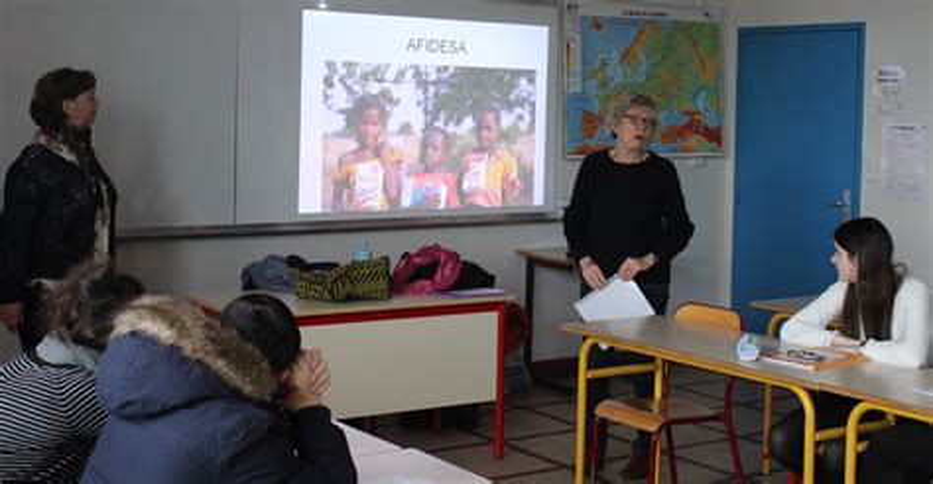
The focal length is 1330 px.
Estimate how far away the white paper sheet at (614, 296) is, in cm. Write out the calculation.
Endpoints: (573, 306), (648, 300)
Real size ≈ 30.0 cm
Size in pixels = √((648 - 573)² + (306 - 300)²) = 75 px
Distance from the camera = focal length × real size / size in pixels = 1330 × 30.0 / 75 = 532.0 cm
